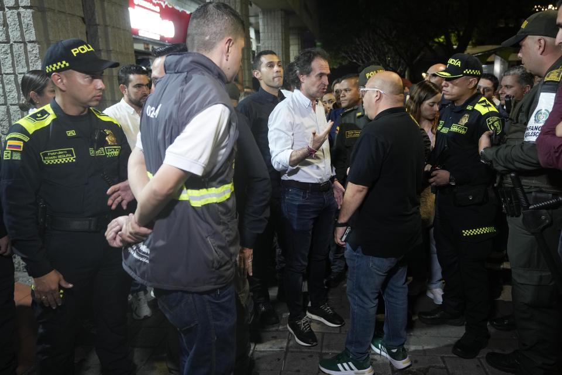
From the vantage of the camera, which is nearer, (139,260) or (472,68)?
(139,260)

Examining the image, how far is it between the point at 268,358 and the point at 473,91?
2946 mm

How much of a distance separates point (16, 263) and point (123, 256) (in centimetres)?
299

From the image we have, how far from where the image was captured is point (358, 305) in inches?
108

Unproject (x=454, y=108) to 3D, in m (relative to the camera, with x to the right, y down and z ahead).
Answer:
(1.56, -0.71, 3.36)

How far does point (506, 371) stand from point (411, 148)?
1.88 metres

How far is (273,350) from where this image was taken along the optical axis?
10.6 feet

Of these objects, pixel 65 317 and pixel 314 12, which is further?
pixel 314 12

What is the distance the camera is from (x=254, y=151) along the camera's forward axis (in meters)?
2.24

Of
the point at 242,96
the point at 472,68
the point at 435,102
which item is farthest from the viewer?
the point at 242,96

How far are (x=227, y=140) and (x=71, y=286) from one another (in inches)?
62.4

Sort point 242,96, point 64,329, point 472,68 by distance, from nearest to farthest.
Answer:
point 64,329 → point 472,68 → point 242,96

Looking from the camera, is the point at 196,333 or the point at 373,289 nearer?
the point at 196,333

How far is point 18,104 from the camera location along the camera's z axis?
153 inches

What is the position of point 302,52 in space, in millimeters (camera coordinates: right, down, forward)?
(207, -1269, 3512)

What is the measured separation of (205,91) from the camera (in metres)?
1.68

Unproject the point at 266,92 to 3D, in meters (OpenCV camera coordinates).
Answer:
(-0.16, -1.00, 3.94)

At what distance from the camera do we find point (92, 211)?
99.8 inches

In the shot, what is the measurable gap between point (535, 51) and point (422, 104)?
1.42m

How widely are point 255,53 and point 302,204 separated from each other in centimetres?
1493

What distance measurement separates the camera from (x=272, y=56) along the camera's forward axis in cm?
416

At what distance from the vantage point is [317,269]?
3.62 metres

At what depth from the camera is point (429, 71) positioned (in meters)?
5.50
